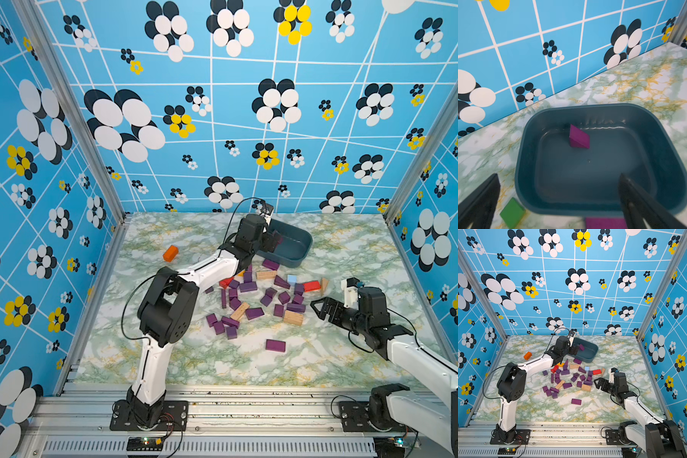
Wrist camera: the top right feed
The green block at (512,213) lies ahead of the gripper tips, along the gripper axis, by 54 mm.
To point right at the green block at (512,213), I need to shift 73 mm to the left and 156 mm down.
